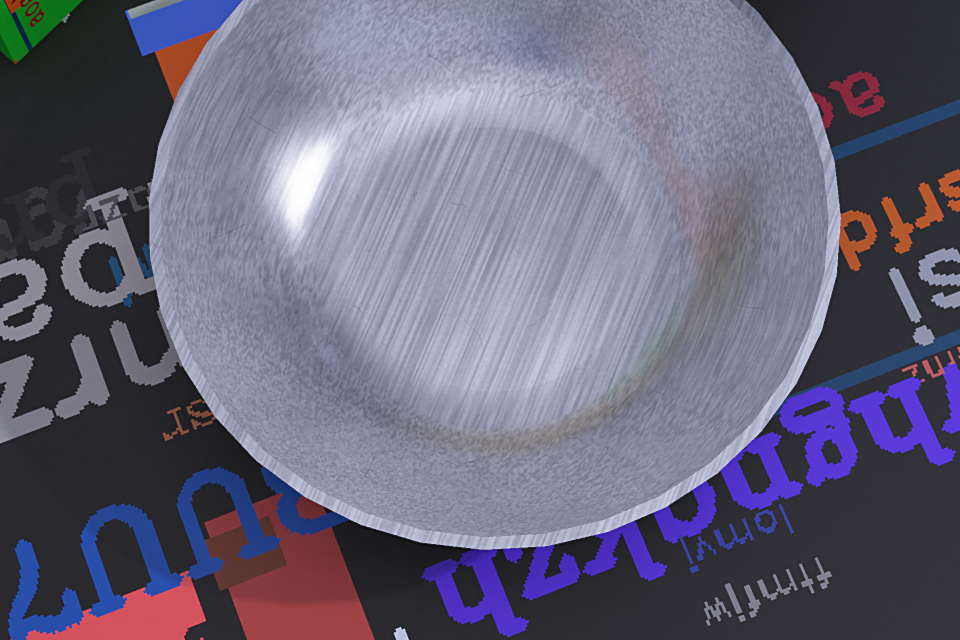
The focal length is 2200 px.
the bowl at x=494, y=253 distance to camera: 0.581 m
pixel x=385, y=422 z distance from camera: 0.563 m
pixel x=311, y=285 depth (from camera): 0.577 m
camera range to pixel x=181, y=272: 0.548 m
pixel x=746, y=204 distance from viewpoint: 0.570 m
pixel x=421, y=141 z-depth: 0.591 m
